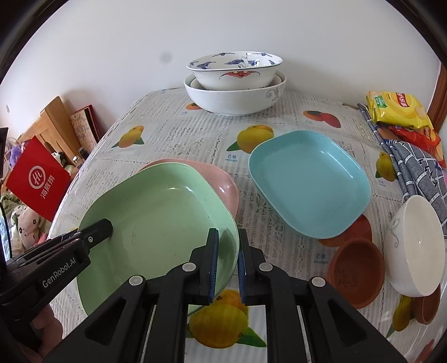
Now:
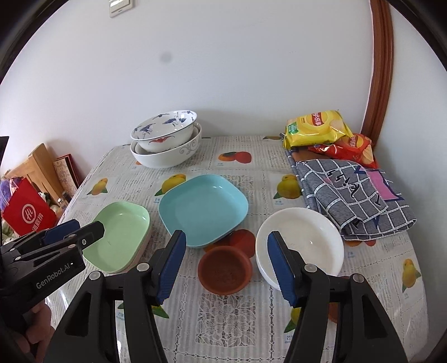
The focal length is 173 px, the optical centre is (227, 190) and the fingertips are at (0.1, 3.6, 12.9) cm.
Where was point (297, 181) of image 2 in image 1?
[392, 162]
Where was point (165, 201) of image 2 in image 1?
[254, 158]
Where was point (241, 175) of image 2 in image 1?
[340, 140]
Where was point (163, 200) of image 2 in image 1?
[252, 157]
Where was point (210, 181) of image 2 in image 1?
[312, 142]
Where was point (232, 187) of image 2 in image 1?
[343, 153]
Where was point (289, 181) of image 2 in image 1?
[385, 159]
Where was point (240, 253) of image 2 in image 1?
[374, 248]
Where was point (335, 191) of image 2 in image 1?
[434, 184]
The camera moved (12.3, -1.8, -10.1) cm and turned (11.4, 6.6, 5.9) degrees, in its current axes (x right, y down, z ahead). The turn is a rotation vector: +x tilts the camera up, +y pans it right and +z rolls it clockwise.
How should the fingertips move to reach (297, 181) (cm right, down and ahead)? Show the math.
Same point in image 1: (392, 162)
Lens distortion: too large to triangulate
Depth by eye ≈ 34.7 cm
Right of the camera ≈ 15.1 cm
Down from the camera ≈ -2.0 cm
Offset = (right, down, depth) − fingertips = (15.1, -2.0, 34.7) − (0.1, 3.6, 12.9) = (15.0, -5.6, 21.8) cm
Between the fingers? no
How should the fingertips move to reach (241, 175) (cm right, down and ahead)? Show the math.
Same point in image 1: (340, 140)
Lens distortion: too large to triangulate
Depth by eye ≈ 37.2 cm
Right of the camera ≈ 3.2 cm
Down from the camera ≈ -3.3 cm
Offset = (right, down, depth) − fingertips = (3.2, -3.3, 37.2) − (0.1, 3.6, 12.9) = (3.1, -6.9, 24.3) cm
Between the fingers? no
